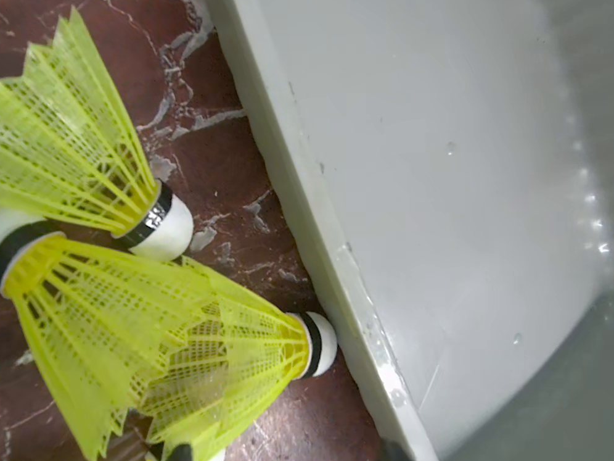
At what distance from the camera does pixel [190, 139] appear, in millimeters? Somewhere near 175 mm.
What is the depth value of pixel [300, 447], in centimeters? Estimated at 19.4 cm.
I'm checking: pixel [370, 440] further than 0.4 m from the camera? Nope
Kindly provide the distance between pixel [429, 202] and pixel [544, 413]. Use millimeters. Just about 142 mm.
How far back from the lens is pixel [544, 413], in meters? It's 0.259 m away.
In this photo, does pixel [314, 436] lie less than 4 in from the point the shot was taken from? Nope
